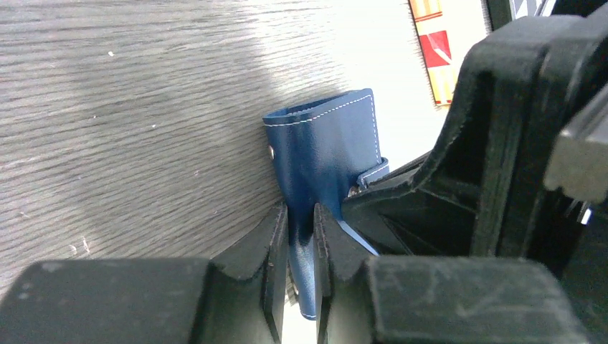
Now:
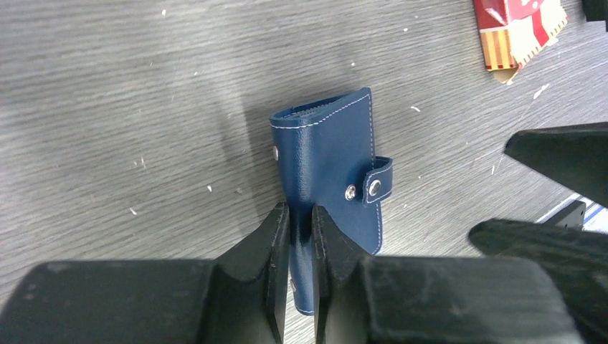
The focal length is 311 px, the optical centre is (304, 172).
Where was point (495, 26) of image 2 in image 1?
[442, 65]
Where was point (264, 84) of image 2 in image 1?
[235, 132]
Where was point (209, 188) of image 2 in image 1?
hidden
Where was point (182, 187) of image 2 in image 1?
hidden
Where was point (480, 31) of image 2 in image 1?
[428, 70]
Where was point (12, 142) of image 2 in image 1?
out of view
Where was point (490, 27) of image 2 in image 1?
[436, 66]
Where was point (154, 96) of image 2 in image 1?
[100, 157]
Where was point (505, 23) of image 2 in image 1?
[450, 62]
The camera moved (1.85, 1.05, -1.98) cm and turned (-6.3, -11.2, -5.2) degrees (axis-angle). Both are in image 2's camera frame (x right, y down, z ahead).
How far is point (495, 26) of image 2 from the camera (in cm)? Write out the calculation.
In image 1: (442, 65)
Lens distortion: small
Without the rotation = (442, 65) rotated by (6.3, 11.2, 5.2) degrees = (545, 27)
Disparity in x = 545 - 495 = 50 px
Pixels from centre = 545 - 304 = 241 px
Depth = (focal length × move right - pixels from centre × move ahead) / disparity = (311 × 1.85 - 241 × (-1.98)) / 50 = (575.35 - (-477.18)) / 50 = 1052.53 / 50 = 21.1 cm
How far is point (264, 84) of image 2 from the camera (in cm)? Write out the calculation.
In image 1: (235, 132)
Lens distortion: small
Without the rotation = (235, 132) rotated by (6.3, 11.2, 5.2) degrees = (302, 94)
Disparity in x = 302 - 264 = 38 px
Pixels from centre = 302 - 304 = -2 px
Depth = (focal length × move right - pixels from centre × move ahead) / disparity = (311 × 1.85 - (-2) × (-1.98)) / 38 = (575.35 - 3.96) / 38 = 571.39 / 38 = 15.0 cm
